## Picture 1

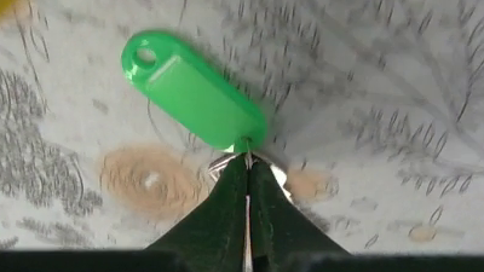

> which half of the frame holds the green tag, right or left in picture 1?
Left
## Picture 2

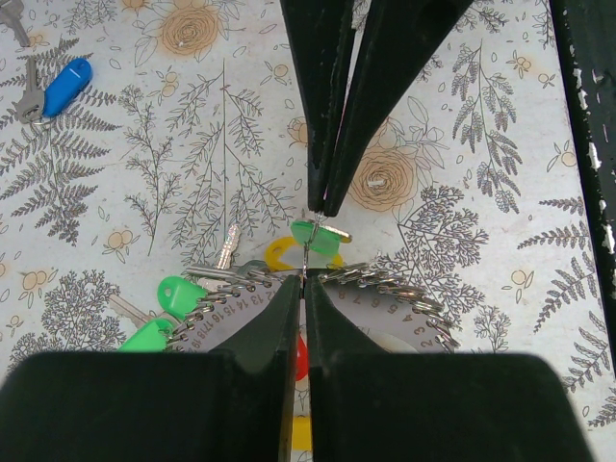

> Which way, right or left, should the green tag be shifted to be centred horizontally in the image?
Right
